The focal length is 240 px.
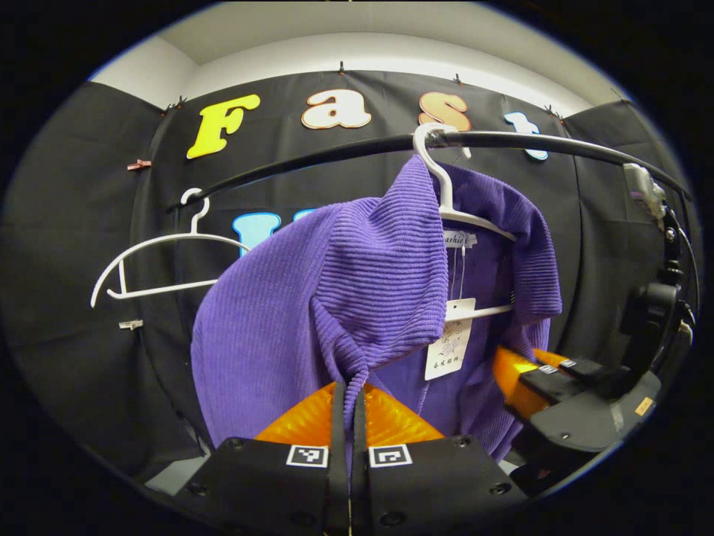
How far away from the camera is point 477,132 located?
0.454 feet

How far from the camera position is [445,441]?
0.206ft

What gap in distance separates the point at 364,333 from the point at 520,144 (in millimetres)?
190

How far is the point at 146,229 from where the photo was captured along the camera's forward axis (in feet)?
2.059

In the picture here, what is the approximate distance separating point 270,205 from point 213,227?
0.686 feet

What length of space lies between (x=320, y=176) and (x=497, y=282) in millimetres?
610

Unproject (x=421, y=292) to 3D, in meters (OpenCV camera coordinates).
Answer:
(0.034, 0.015, 0.122)

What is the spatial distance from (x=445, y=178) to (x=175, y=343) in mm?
1007

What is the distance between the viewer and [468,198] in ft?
0.564

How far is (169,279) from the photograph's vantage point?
660 millimetres

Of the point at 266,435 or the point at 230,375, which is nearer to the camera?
the point at 266,435

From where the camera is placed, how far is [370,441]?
0.239 ft

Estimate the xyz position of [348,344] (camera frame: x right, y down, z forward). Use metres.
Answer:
(-0.004, 0.046, 0.120)

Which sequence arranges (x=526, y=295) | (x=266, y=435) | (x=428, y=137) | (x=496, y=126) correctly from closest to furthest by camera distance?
(x=266, y=435)
(x=428, y=137)
(x=526, y=295)
(x=496, y=126)

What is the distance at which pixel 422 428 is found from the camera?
0.263 feet

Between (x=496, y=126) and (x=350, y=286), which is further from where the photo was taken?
(x=496, y=126)

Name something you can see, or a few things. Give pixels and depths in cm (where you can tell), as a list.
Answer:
- purple ribbed garment [333, 298]: 12.2 cm
- white hanger [458, 216]
- black rail [541, 141]

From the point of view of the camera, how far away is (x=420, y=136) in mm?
148
